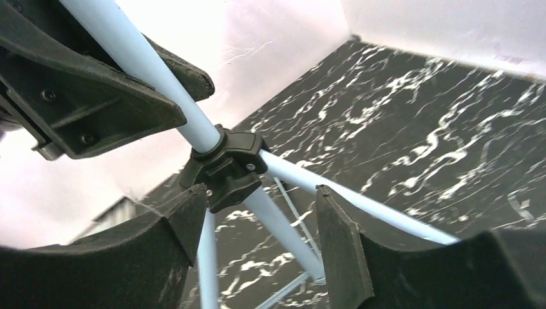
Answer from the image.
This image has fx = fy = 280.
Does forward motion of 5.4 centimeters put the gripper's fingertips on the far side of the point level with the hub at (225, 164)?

yep

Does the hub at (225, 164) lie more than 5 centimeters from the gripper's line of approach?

nope

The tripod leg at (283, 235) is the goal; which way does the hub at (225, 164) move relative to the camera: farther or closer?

farther

